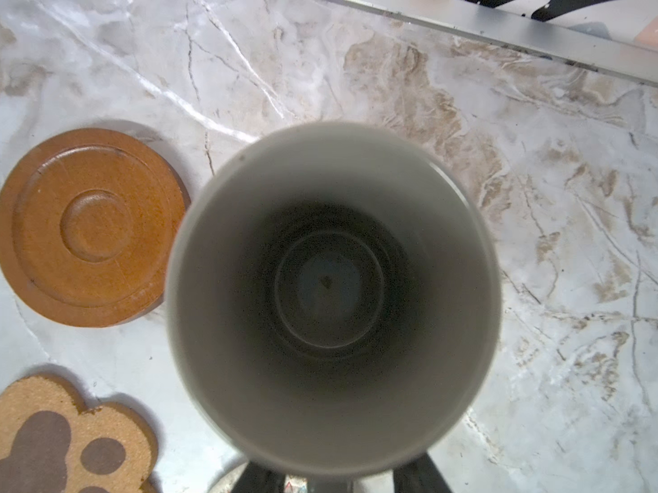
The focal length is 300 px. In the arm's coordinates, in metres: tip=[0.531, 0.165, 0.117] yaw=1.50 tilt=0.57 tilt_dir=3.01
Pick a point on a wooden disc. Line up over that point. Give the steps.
Wooden disc: at (90, 204)
Where the gripper would land: (341, 439)
Offset right in the image ≈ -0.148 m
Offset up in the image ≈ 0.092 m
Image right, in the arm's axes = (cos(yaw), sin(yaw)) = (cos(1.50), sin(1.50)) = (0.071, 0.997)
Image up, in the arm's axes = (-sin(yaw), cos(yaw)) = (-0.997, 0.071)
Move = offset right × image right + offset up × image up = -0.148 × (0.071, 0.997) + 0.092 × (-0.997, 0.071) = (-0.102, -0.141) m
Goal = tip + move = (0.531, 0.165) + (-0.102, -0.141) = (0.429, 0.024) m
Length of the move = √((-0.102)² + (-0.141)²) = 0.174 m
Lined up before moving (within 0.02 m)? 0.174 ≥ 0.02, so no
